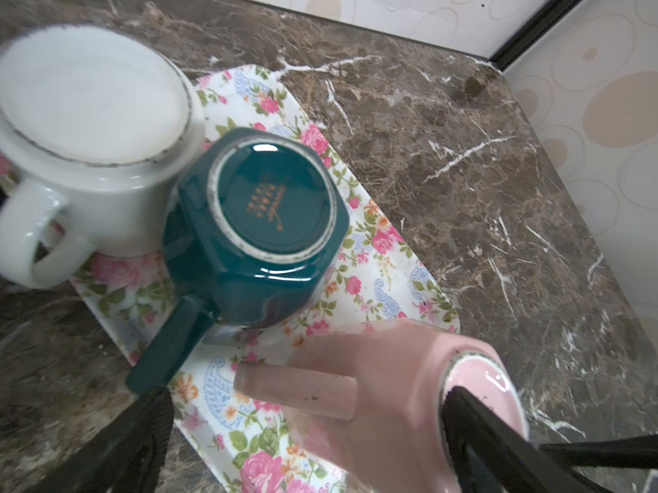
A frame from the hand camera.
If a box is put right beside the white mug at 89,110 on its right-hand side in the picture, is it horizontally closer to the teal mug at 256,226 than the white mug at 89,110 is? Return JSON.
Answer: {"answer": "yes"}
If you slide a card upward over the picture from the bottom, which of the white mug at 89,110 or the teal mug at 256,226 disappears later? Return JSON.
Answer: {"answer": "the white mug"}
I want to add a text label beside the white mug at 89,110 on its side away from the gripper. Should it go to the left or right of the white mug at 89,110? Return JSON.
Answer: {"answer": "left"}
